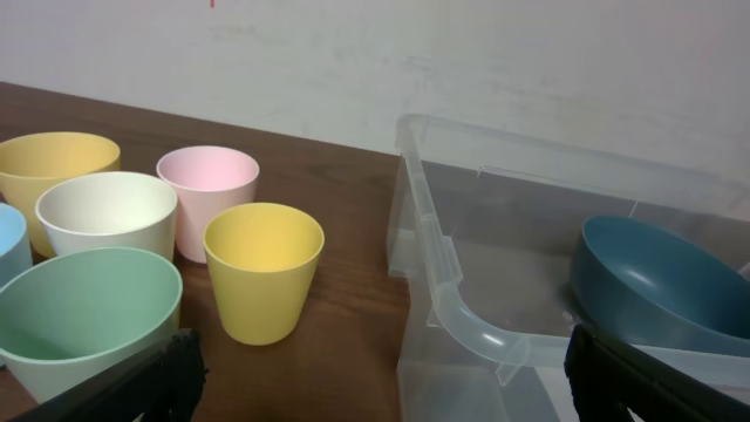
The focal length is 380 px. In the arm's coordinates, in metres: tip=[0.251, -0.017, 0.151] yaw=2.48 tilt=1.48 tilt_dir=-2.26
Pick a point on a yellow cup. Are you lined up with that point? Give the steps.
Yellow cup: pixel (264, 239)
Spot straight below the gripper: below the image
Gap right in the image ≈ -0.063 m
Gap up in the image ≈ 0.174 m
Image right, in the arm's axes = (cos(yaw), sin(yaw)) = (cos(2.48), sin(2.48)) = (-0.789, 0.614)
Image up, in the arm's axes = (-sin(yaw), cos(yaw)) = (-0.614, -0.789)
Move = gap right * image right + gap up * image up = -0.063 * (-0.789, 0.614) + 0.174 * (-0.614, -0.789) = (-0.057, -0.176) m
Goal = tip + move = (0.251, -0.017) + (-0.057, -0.176) = (0.194, -0.193) m
Distance to move = sqrt((-0.057)^2 + (-0.176)^2) = 0.185 m
Lined up (within 0.02 m)? 0.185 >= 0.02, so no
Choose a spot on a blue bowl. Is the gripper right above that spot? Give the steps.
Blue bowl: pixel (647, 267)
Spot straight below the gripper: below the image
Gap right in the image ≈ 0.328 m
Gap up in the image ≈ 0.253 m
Image right, in the arm's axes = (cos(yaw), sin(yaw)) = (cos(2.48), sin(2.48)) = (-0.789, 0.614)
Image up, in the arm's axes = (-sin(yaw), cos(yaw)) = (-0.614, -0.789)
Move = gap right * image right + gap up * image up = 0.328 * (-0.789, 0.614) + 0.253 * (-0.614, -0.789) = (-0.414, 0.002) m
Goal = tip + move = (0.251, -0.017) + (-0.414, 0.002) = (-0.163, -0.015) m
Distance to move = sqrt((-0.414)^2 + 0.002^2) = 0.414 m
Lined up (within 0.02 m)? 0.414 >= 0.02, so no
